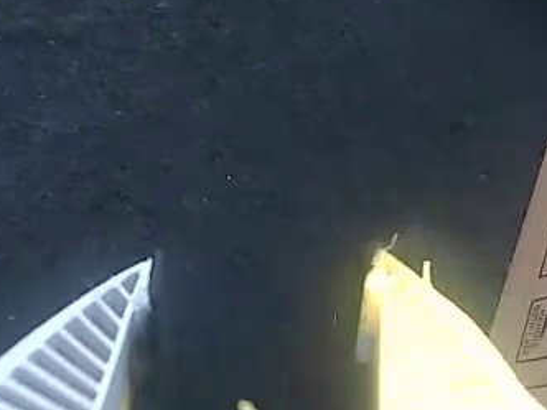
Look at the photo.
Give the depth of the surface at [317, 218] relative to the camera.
0.222m
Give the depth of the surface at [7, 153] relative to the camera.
0.181m
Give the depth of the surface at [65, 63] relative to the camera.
0.196m
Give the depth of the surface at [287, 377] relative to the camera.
0.201m
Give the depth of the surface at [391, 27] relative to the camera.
0.263m
